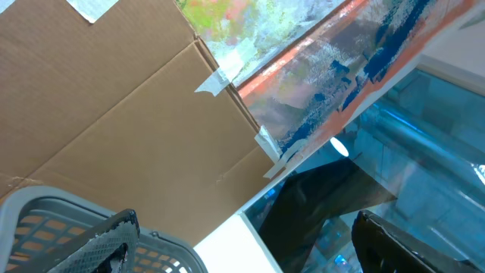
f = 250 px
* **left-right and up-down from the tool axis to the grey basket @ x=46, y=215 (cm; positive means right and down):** (-29.0, 18.9)
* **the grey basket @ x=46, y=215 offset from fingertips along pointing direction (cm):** 19.9
